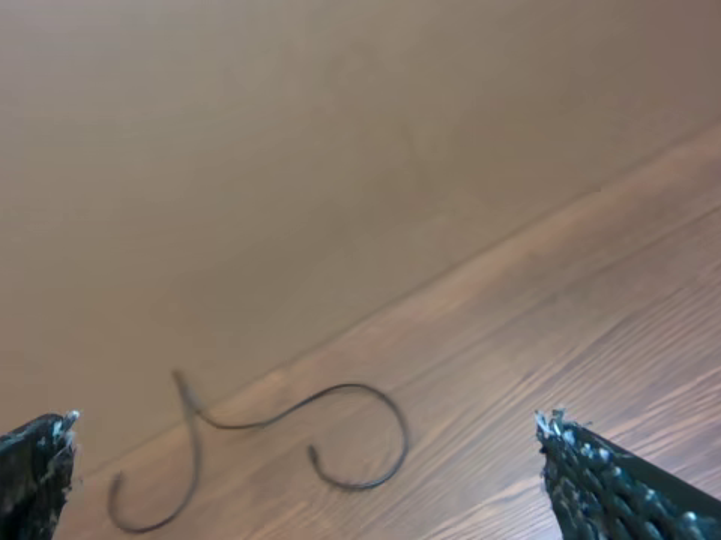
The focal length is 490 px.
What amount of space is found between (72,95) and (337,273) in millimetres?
465

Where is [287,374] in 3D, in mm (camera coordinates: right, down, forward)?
(-132, 187, 864)

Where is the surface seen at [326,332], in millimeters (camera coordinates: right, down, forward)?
(-64, 114, 890)

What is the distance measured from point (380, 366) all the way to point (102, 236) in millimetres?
470

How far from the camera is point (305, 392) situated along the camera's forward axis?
32.37 inches

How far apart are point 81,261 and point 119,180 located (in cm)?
13.4

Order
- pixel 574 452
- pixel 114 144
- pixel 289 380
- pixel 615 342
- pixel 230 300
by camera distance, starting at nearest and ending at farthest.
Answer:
1. pixel 574 452
2. pixel 114 144
3. pixel 615 342
4. pixel 230 300
5. pixel 289 380

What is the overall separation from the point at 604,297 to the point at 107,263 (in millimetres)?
740

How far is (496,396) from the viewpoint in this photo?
711 mm

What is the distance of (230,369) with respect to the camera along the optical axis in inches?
33.45

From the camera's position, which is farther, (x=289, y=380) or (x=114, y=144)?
(x=289, y=380)

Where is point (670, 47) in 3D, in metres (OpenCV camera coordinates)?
(0.507, -0.367, 0.848)

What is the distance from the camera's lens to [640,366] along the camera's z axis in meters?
0.680

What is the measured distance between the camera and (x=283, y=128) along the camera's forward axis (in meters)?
0.664

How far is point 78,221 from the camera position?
620 millimetres

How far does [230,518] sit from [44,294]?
0.422 metres

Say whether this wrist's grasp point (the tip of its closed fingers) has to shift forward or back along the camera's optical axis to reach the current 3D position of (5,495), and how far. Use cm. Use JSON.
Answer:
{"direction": "back", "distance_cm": 2.4}

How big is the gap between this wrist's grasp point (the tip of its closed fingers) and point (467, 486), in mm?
608

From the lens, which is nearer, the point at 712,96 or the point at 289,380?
the point at 289,380

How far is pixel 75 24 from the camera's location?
0.511m

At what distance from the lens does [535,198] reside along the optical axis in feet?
2.990

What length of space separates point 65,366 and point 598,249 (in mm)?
885

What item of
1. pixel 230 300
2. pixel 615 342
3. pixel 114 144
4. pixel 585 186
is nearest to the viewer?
pixel 114 144

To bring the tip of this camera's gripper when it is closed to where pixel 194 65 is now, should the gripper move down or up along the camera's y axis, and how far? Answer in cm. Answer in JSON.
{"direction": "up", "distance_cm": 28.6}

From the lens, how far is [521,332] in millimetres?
776

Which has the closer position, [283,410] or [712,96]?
[283,410]

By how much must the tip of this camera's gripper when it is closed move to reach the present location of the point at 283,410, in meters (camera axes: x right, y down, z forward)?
(-0.121, 0.201, 0.713)
